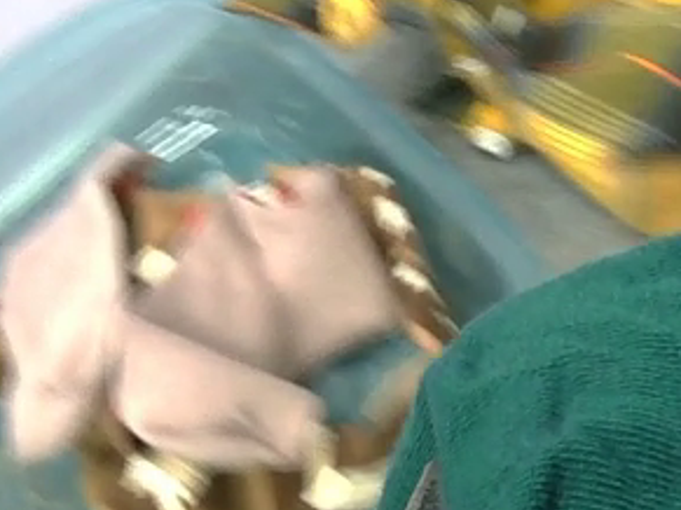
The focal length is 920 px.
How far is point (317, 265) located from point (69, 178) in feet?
0.738

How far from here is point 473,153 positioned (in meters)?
0.485

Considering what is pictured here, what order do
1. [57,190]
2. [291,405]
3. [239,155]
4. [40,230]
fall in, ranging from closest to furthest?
[291,405]
[40,230]
[239,155]
[57,190]

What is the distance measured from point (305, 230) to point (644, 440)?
35.7cm

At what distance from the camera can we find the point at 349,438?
14.27 inches

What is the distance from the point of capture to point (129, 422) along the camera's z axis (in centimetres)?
37.4

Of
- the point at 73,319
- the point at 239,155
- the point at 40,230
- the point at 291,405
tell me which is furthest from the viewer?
the point at 239,155

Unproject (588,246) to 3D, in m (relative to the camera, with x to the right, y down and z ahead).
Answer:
(0.119, -0.004, 0.431)

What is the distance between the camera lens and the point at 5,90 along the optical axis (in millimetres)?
531

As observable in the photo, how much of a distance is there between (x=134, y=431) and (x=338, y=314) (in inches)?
4.24

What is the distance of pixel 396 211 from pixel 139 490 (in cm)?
16.3

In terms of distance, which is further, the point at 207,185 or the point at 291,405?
the point at 207,185

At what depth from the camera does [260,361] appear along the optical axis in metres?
0.421

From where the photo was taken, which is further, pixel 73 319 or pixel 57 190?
pixel 57 190

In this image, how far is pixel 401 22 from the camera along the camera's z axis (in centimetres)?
44.0

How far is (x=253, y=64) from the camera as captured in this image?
19.81 inches

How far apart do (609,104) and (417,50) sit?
17.3 centimetres

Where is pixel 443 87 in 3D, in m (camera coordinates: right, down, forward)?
(0.057, -0.091, 0.510)

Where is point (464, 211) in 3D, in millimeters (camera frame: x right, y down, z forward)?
(51, -17, 374)

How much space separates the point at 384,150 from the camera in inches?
16.30

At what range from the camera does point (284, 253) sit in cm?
43.5

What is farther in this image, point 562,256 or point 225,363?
point 562,256

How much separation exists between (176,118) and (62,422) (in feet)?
0.742
